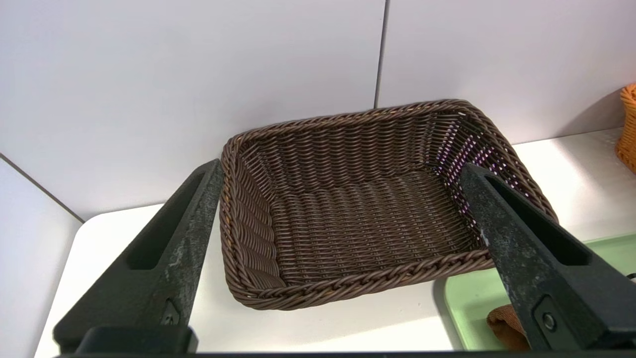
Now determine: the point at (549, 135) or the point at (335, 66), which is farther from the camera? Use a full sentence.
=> Out of the point at (549, 135) and the point at (335, 66), the one further from the camera is the point at (549, 135).
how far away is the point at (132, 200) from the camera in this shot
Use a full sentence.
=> By my estimate, the point at (132, 200) is 42.0 cm from the camera.
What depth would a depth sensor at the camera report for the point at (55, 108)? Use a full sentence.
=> In this image, the depth of the point at (55, 108) is roughly 30.2 cm.
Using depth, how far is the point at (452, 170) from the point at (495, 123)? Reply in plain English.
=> Straight-line distance, the point at (452, 170) to the point at (495, 123): 9.7 cm.
